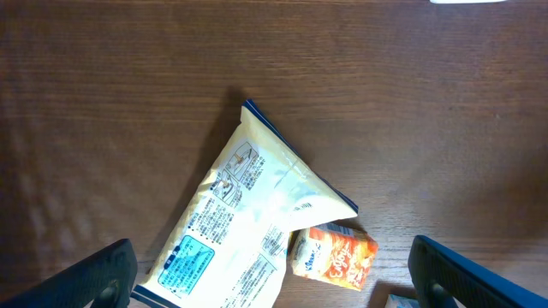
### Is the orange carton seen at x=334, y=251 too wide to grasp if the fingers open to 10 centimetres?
No

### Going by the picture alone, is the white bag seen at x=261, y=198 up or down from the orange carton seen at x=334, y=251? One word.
Up

